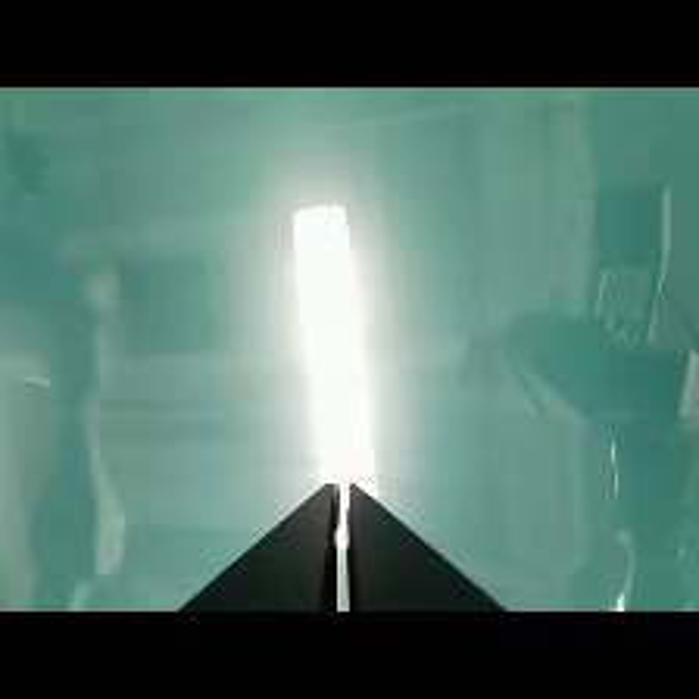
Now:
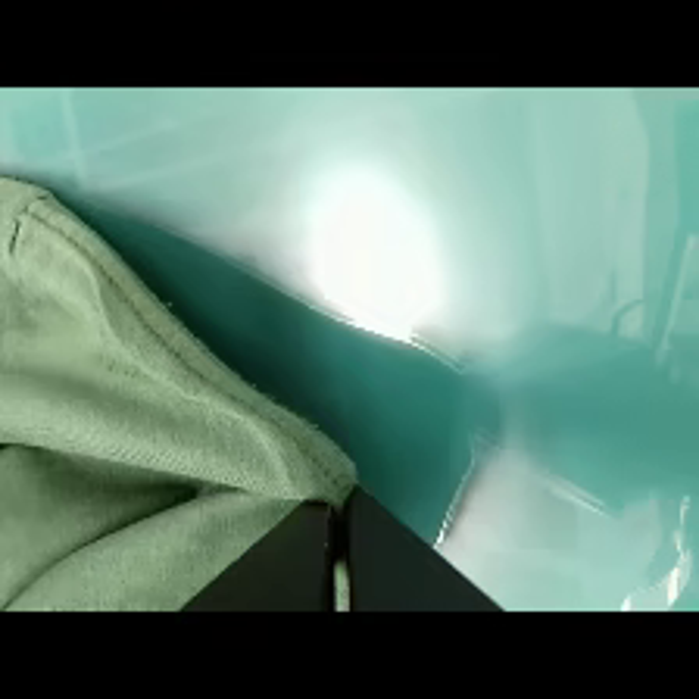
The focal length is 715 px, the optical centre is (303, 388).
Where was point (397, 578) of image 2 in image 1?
on the gripper
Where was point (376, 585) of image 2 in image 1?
on the gripper
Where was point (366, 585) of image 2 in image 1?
on the gripper
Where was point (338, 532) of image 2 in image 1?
on the gripper
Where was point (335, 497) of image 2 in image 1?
on the gripper
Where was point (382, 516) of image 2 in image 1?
on the gripper
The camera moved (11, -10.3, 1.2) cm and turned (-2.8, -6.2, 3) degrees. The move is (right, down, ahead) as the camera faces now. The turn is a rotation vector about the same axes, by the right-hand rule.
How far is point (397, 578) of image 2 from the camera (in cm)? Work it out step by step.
Match in image 1: it moves with the camera, so can't triangulate
Estimated depth ≈ 11.5 cm
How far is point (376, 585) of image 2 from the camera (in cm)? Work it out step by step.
Match in image 1: it moves with the camera, so can't triangulate
Estimated depth ≈ 11.5 cm
